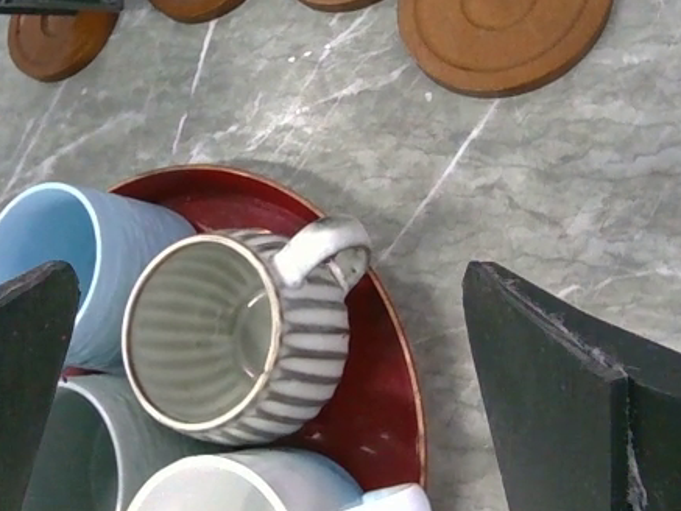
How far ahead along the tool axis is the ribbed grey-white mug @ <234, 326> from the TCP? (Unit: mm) 94 millimeters
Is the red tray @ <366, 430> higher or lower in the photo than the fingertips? Lower
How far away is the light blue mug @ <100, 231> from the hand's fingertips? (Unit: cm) 20.3 centimeters
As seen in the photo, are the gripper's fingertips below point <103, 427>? No
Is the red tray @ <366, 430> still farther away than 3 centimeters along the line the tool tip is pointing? Yes
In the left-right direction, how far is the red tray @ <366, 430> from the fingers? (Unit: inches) Right 1.6 inches
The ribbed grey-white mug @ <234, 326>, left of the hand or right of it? Left
